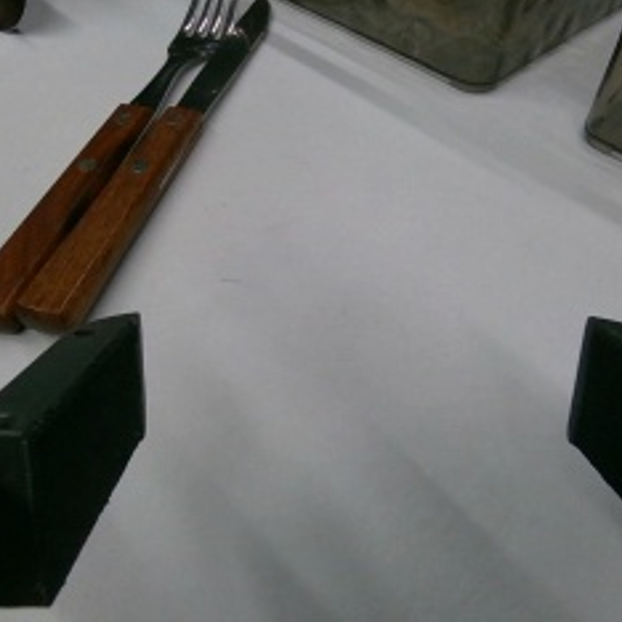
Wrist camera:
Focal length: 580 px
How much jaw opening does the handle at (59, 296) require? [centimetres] 1.6 cm.
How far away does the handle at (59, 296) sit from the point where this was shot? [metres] 0.146 m.
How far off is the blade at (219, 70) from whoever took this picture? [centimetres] 22.7 cm.
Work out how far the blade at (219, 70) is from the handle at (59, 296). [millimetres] 124 mm.
